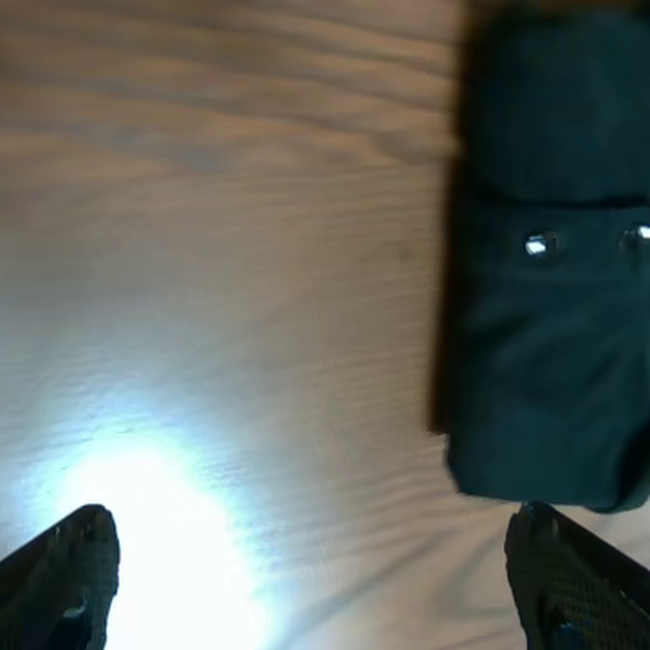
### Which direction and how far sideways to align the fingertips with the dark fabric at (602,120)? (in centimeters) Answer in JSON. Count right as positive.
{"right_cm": 10.6}

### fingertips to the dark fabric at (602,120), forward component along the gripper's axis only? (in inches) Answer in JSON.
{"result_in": 6.1}

